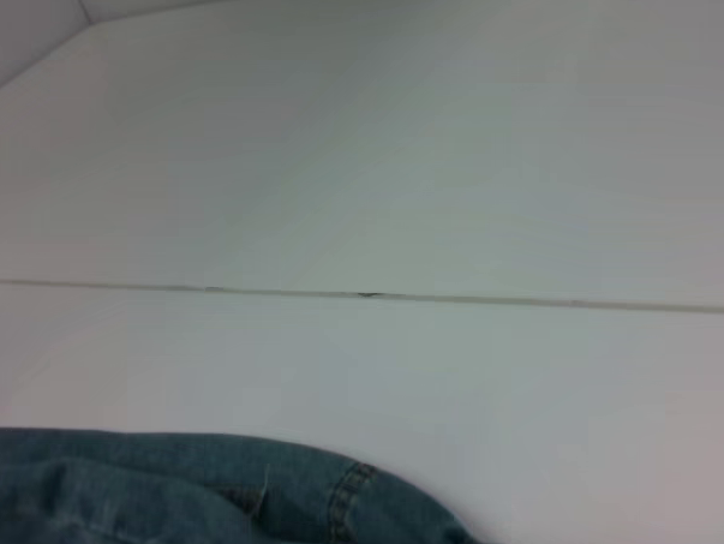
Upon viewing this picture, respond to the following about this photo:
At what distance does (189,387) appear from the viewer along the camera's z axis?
0.40 m

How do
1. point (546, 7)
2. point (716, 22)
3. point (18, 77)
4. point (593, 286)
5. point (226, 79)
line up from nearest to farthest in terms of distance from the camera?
point (593, 286)
point (716, 22)
point (546, 7)
point (226, 79)
point (18, 77)

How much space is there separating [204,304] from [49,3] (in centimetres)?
77.0

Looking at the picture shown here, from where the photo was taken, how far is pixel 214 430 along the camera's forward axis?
0.37m

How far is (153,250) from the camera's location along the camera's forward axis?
53.2 cm

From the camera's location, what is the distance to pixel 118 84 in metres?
0.85

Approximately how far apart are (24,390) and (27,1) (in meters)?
0.75

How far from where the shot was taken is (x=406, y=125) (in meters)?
0.57

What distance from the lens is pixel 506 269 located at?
405 mm

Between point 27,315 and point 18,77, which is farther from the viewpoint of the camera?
point 18,77

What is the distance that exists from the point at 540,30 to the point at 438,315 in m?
0.36

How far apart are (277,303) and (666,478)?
9.39 inches

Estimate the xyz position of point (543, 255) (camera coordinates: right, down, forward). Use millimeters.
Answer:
(101, -9, 405)

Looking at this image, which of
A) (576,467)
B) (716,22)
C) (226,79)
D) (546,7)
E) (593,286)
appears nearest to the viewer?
(576,467)

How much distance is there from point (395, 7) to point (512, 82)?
26.9 centimetres

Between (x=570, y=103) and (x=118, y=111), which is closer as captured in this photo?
(x=570, y=103)

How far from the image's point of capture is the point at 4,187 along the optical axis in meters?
0.71

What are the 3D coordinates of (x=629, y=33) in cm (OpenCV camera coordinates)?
(21.5, -19.2, 59.0)

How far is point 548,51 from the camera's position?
0.61 m

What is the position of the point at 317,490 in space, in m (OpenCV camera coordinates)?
(-0.019, 0.092, 0.306)

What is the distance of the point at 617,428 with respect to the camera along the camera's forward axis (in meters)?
0.31

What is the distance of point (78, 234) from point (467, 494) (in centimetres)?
40.9

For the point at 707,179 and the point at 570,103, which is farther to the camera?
the point at 570,103
